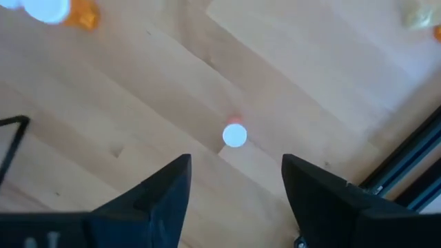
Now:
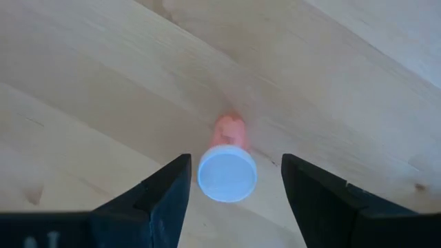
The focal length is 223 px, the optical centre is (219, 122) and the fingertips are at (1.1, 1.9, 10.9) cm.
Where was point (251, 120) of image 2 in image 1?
[246, 119]
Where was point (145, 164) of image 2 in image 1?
[186, 139]
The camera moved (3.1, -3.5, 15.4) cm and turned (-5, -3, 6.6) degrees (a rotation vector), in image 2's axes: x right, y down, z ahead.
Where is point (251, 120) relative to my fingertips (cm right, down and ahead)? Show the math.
Same point in image 1: (246, 119)
Lens distortion: small
With the camera's turn undone = (246, 119) rotated by (5, 3, -6.6) degrees = (256, 96)
Shift in y = 96 - 120 = -24 px
Pixels from centre = 96 - 122 = -26 px
Depth = (focal length * move down - pixels from centre * move ahead) / shift = (223 * (-3.5) - (-26) * 15.4) / (-24) = (-780.5 - (-400.4)) / (-24) = -380.1 / (-24) = 15.8 cm
Right of the camera = (x - centre x) * depth / focal length = (251 - 219) * 15.8 / 223 = 2.3 cm
Down from the camera = (y - centre y) * depth / focal length = (120 - 122) * 15.8 / 223 = -0.1 cm
Offset = (right, down, depth) - fingertips = (2.3, -0.1, 15.8) - (1.1, 1.9, 10.9) = (1.2, -2.0, 4.9) cm
Would the fingertips close on that exact spot? no
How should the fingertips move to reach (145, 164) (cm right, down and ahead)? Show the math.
Same point in image 1: (186, 139)
Lens distortion: small
With the camera's turn undone = (186, 139) rotated by (5, 3, -6.6) degrees = (199, 122)
Shift in x = 199 - 145 = 54 px
Pixels from centre = 199 - 219 = -20 px
Depth = (focal length * move right - pixels from centre * move ahead) / shift = (223 * 3.1 - (-20) * 15.4) / 54 = (691.3 - (-308)) / 54 = 999.3 / 54 = 18.5 cm
Right of the camera = (x - centre x) * depth / focal length = (145 - 219) * 18.5 / 223 = -6.1 cm
Down from the camera = (y - centre y) * depth / focal length = (164 - 122) * 18.5 / 223 = 3.5 cm
Offset = (right, down, depth) - fingertips = (-6.1, 3.5, 18.5) - (1.1, 1.9, 10.9) = (-7.2, 1.6, 7.6) cm
Would the fingertips close on that exact spot? no
